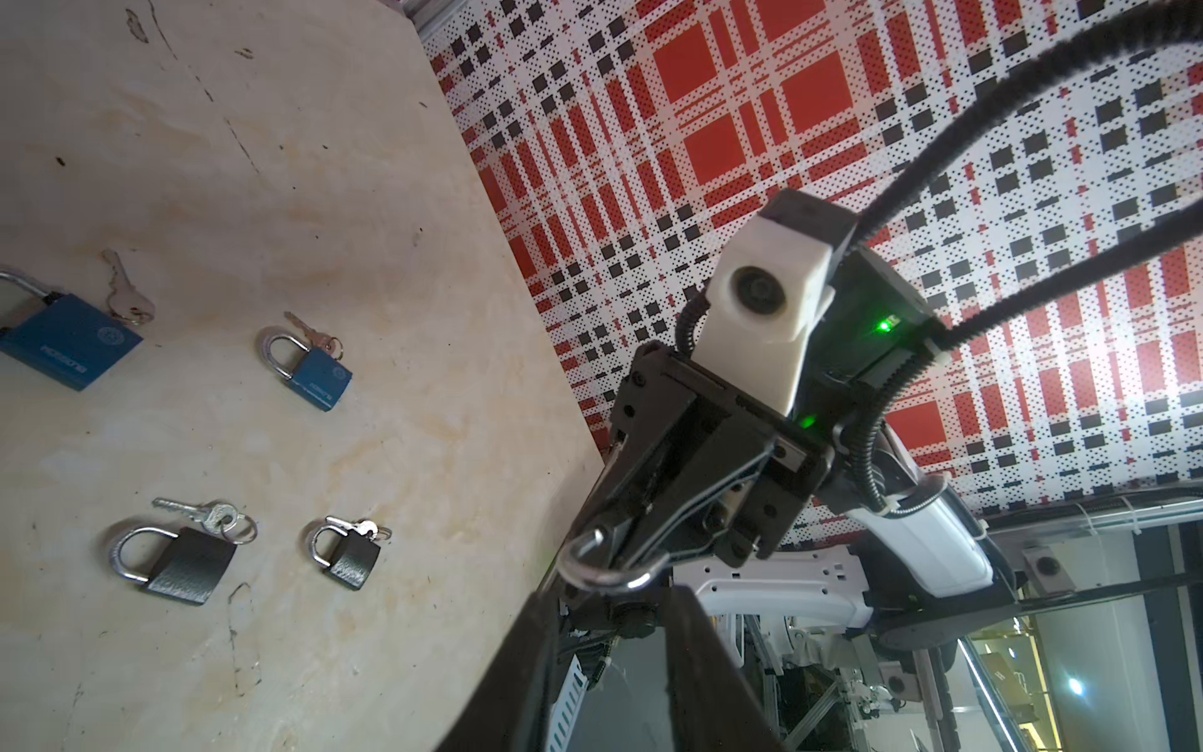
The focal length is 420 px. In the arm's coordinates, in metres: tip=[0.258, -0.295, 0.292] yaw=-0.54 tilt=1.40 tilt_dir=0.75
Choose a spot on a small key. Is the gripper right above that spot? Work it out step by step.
Small key: at (131, 306)
Spot straight below the gripper: (97, 734)
Offset right in the picture ≈ -0.107 m, ignoring height (the point only appears right of the landing spot because of the viewpoint)
Offset up in the picture ≈ 0.176 m
Picture right, in the arm's axes = (cos(yaw), sin(yaw)) = (cos(-0.54), sin(-0.54)) = (0.858, -0.514)
Picture up, in the arm's axes = (-sin(yaw), cos(yaw)) = (0.514, 0.858)
Move = offset right * picture right + offset up * picture up = -0.107 * (0.858, -0.514) + 0.176 * (0.514, 0.858) = (-0.001, 0.206) m
New position = tip + move = (0.258, -0.295) + (-0.001, 0.206) = (0.257, -0.089) m
Distance to move = sqrt((-0.001)^2 + 0.206^2) = 0.206 m
Lined up (within 0.02 m)? 0.206 >= 0.02, so no
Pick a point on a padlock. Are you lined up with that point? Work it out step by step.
Padlock: at (319, 380)
Spot straight below the gripper: (97, 734)
Offset right in the picture ≈ -0.005 m, ignoring height (the point only appears right of the landing spot because of the viewpoint)
Offset up in the picture ≈ 0.197 m
Picture right, in the arm's axes = (cos(yaw), sin(yaw)) = (cos(-0.54), sin(-0.54)) = (0.858, -0.514)
Picture up, in the arm's axes = (-sin(yaw), cos(yaw)) = (0.514, 0.858)
Move = offset right * picture right + offset up * picture up = -0.005 * (0.858, -0.514) + 0.197 * (0.514, 0.858) = (0.097, 0.172) m
New position = tip + move = (0.258, -0.295) + (0.097, 0.172) = (0.355, -0.123) m
Distance to move = sqrt(0.097^2 + 0.172^2) = 0.197 m
Lined up (within 0.02 m)? 0.197 >= 0.02, so no
